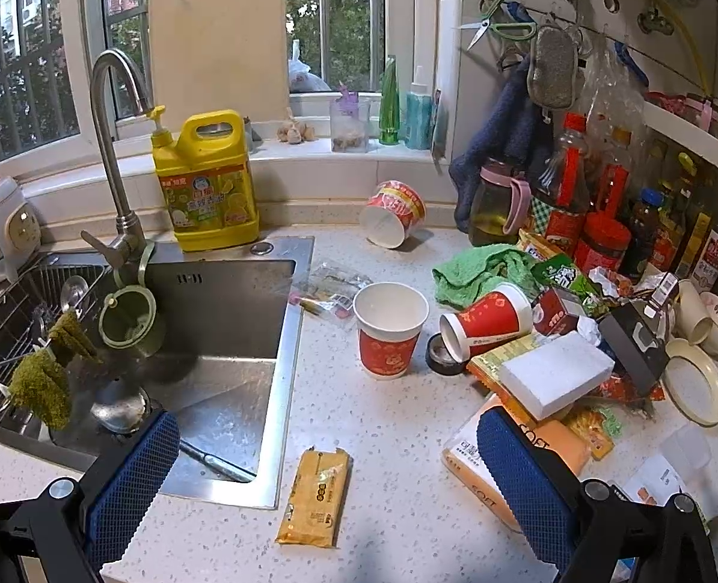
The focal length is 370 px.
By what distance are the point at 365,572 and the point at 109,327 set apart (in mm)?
552

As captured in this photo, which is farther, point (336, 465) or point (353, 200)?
point (353, 200)

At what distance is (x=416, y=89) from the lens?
0.56 m

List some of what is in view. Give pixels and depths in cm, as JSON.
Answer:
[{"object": "yellow wrapper", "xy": [315, 496], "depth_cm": 26.1}, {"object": "upright red paper cup", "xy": [390, 329], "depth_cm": 32.4}, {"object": "tipped red cup", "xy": [486, 320], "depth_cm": 34.5}, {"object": "steel sink", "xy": [207, 359], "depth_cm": 67.2}, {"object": "yellow detergent jug", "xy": [207, 179], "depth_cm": 49.2}]

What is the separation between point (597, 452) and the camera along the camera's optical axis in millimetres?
288

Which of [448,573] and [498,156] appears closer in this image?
[448,573]

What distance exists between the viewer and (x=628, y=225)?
1.659 feet

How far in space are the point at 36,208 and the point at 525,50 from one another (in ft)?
3.28

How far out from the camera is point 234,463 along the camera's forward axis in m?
0.52

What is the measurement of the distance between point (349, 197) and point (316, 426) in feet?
1.36

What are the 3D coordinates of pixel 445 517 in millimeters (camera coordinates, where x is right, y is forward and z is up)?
(76, 261, -186)

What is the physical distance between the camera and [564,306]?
36.5 cm

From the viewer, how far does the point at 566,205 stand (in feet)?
1.50

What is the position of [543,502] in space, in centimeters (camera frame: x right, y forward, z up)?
(4.6, 7.0, -4.9)

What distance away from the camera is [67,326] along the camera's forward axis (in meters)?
0.42

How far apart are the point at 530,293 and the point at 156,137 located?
21.79 inches

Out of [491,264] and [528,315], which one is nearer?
[528,315]

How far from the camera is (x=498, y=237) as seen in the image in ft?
1.84
